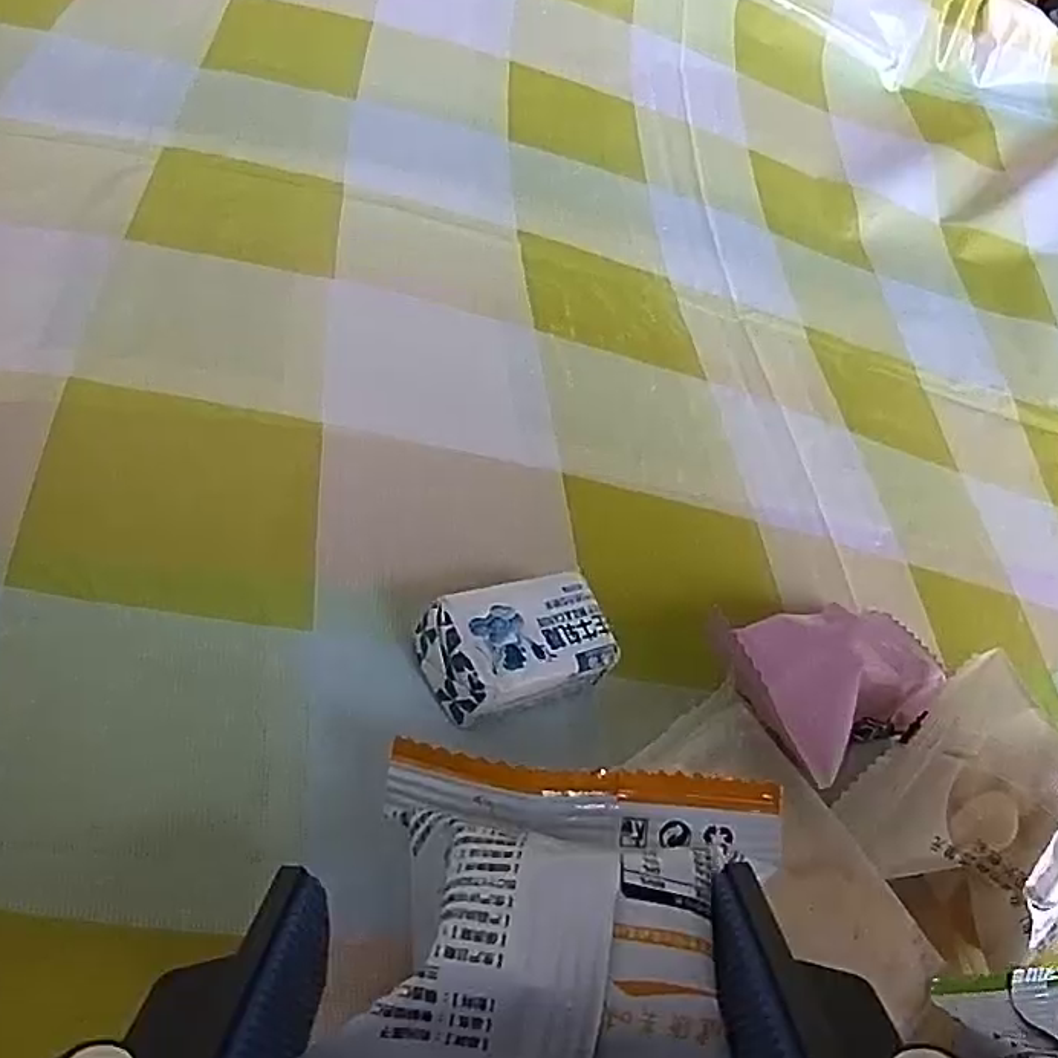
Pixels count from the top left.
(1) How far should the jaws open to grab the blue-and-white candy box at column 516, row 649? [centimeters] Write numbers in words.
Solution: Two centimetres.
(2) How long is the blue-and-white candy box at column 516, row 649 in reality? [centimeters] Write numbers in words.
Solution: Four centimetres.
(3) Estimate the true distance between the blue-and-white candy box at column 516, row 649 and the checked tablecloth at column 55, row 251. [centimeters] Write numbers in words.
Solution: Fifteen centimetres.
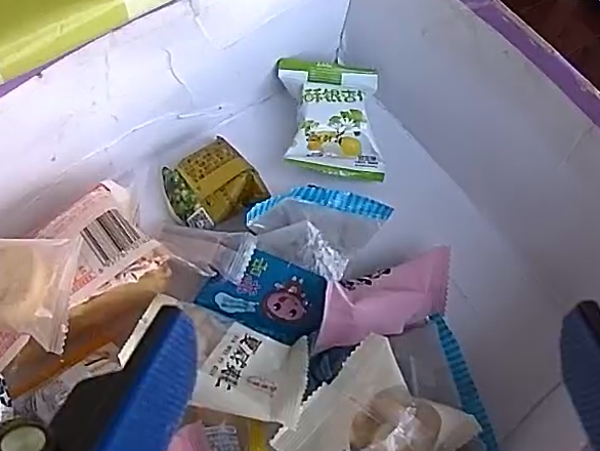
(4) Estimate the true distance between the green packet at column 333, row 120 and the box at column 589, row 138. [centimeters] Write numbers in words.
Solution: Fourteen centimetres.
